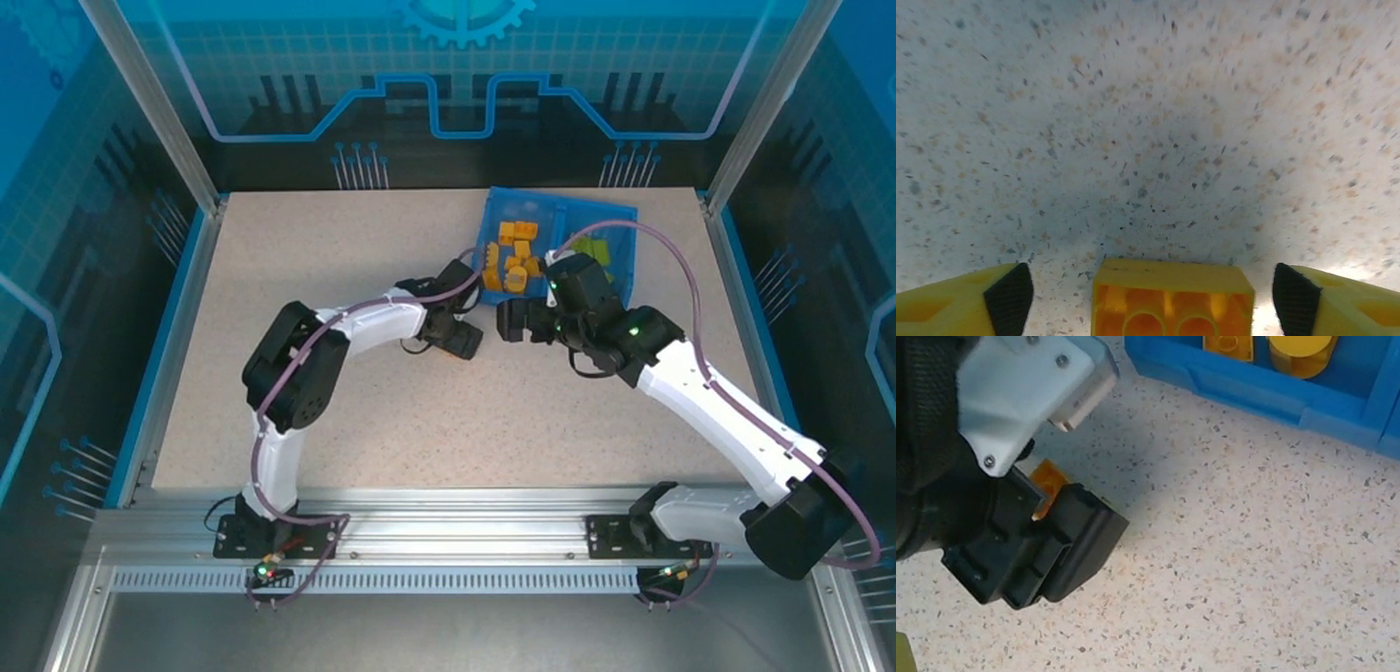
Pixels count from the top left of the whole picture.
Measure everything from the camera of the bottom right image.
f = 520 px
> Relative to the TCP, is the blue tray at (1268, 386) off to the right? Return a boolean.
true
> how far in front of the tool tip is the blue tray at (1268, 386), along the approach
20.6 cm.
